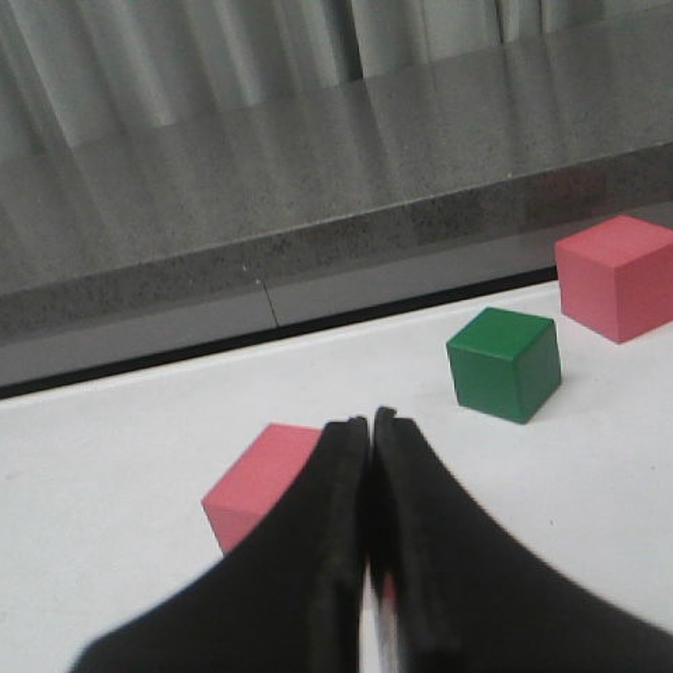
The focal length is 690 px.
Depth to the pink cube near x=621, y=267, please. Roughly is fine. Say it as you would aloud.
Four hundred forty-one millimetres
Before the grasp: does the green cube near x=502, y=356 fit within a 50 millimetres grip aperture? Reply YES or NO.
NO
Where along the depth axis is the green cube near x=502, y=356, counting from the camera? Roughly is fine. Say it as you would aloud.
Three hundred ninety-eight millimetres
